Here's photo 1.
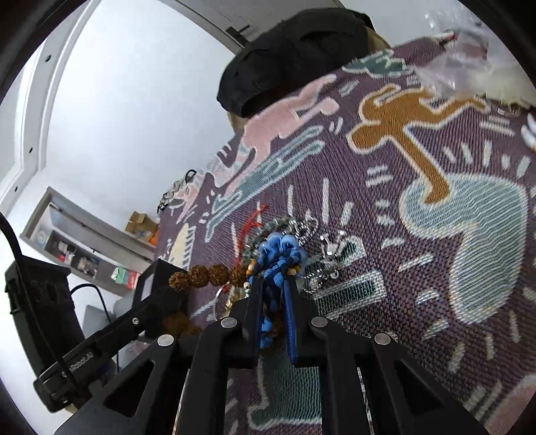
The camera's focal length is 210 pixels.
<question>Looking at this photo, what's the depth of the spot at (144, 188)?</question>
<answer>~75.6in.</answer>
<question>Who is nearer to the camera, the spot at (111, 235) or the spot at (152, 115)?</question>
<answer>The spot at (152, 115).</answer>
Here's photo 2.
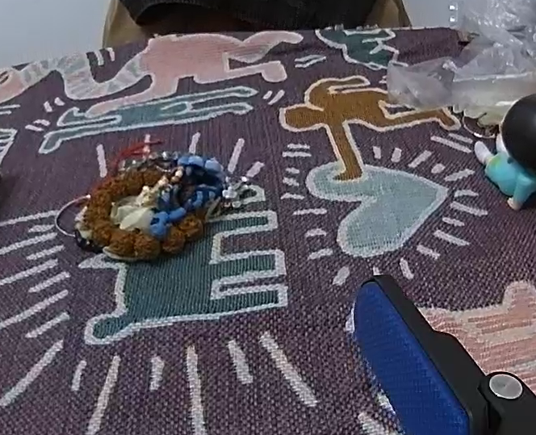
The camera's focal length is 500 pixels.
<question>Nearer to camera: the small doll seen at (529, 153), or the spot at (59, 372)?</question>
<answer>The spot at (59, 372).</answer>
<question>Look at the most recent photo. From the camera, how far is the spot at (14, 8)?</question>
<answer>~64.0in.</answer>
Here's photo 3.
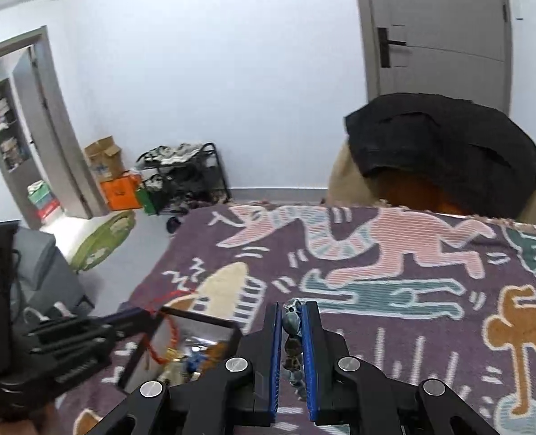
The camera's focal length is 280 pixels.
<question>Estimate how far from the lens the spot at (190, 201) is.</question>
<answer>~77.1in.</answer>
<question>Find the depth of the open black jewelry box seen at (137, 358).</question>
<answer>~9.8in.</answer>
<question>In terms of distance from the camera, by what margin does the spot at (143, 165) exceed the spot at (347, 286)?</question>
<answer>~60.9in.</answer>
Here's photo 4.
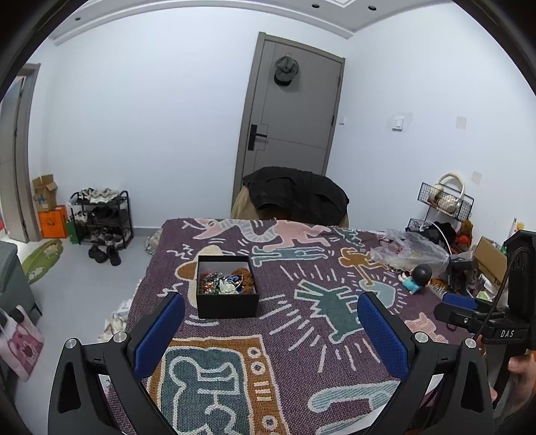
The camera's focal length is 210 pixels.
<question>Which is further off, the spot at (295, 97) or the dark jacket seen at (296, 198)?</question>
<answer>The spot at (295, 97).</answer>
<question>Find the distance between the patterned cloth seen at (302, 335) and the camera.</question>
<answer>~12.9in.</answer>
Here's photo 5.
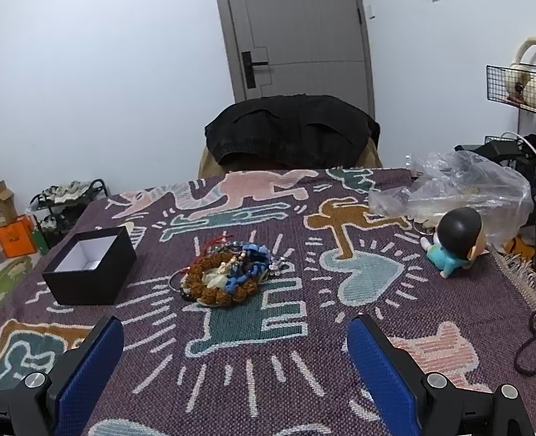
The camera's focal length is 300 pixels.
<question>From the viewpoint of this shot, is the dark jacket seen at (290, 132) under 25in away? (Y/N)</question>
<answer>N.</answer>
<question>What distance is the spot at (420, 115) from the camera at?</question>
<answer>~48.0in.</answer>
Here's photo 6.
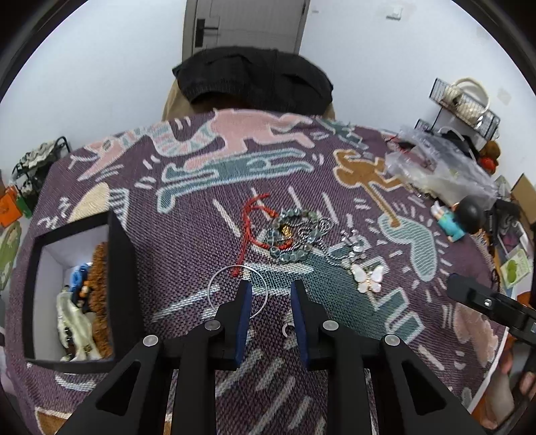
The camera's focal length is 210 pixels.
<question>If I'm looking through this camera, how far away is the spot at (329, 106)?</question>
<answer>~20.8in.</answer>
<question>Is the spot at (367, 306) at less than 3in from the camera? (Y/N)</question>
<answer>N.</answer>
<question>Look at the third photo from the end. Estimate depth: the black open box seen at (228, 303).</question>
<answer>~12.6in.</answer>
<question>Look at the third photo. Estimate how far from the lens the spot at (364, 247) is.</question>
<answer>~15.7in.</answer>
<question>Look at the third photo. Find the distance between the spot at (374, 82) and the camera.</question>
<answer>~52.4in.</answer>
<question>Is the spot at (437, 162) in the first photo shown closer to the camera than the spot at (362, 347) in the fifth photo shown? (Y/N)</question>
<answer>N.</answer>
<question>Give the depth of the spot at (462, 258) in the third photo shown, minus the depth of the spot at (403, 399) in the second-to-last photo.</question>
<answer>10.6in.</answer>
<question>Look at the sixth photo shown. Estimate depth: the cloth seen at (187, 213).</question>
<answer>~8.3in.</answer>
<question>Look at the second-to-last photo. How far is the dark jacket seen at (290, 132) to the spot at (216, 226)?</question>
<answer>~16.8in.</answer>
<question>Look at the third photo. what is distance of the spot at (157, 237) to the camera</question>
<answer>~75.4in.</answer>
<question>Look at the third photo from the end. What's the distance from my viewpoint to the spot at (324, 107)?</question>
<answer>~65.6in.</answer>
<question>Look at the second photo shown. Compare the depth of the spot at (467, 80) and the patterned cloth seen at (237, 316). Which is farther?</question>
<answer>The spot at (467, 80).</answer>
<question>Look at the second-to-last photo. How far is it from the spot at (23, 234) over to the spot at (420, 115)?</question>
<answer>~116.6in.</answer>
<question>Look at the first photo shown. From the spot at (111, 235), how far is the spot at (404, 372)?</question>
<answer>~120.4in.</answer>
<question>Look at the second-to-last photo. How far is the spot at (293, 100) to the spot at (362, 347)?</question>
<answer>~33.3in.</answer>
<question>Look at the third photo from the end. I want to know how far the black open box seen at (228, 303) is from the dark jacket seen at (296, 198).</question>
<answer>~25.9in.</answer>
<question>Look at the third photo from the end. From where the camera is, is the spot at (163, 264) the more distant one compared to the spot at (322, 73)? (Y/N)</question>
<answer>N.</answer>
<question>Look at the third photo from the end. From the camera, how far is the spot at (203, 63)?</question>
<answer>~48.7in.</answer>
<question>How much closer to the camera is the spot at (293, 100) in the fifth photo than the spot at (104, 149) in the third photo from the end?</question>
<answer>18.7in.</answer>
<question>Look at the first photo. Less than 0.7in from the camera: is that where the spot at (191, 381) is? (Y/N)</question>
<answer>N.</answer>
